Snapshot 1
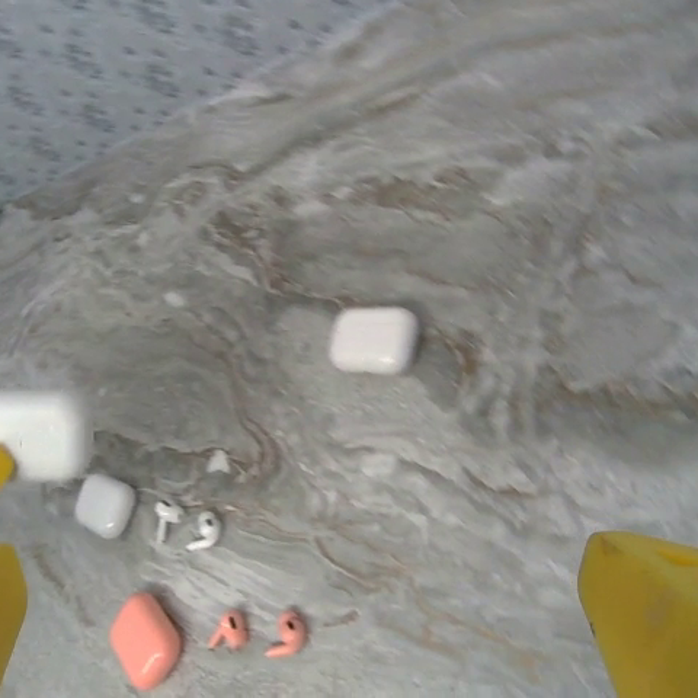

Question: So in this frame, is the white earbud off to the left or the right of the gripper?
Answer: Left

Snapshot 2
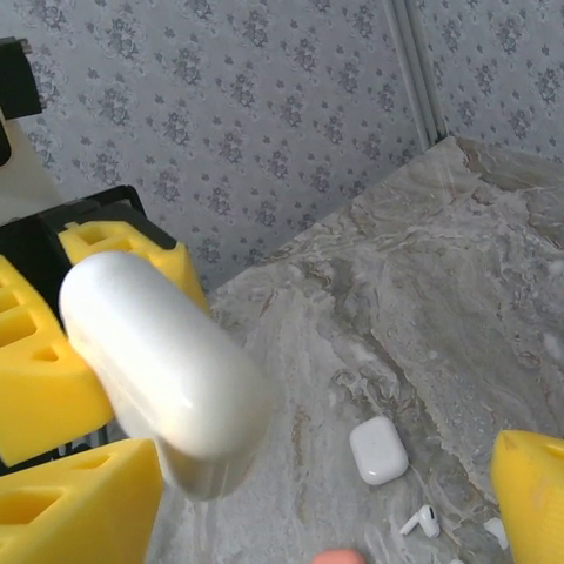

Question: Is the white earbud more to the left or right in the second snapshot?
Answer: Right

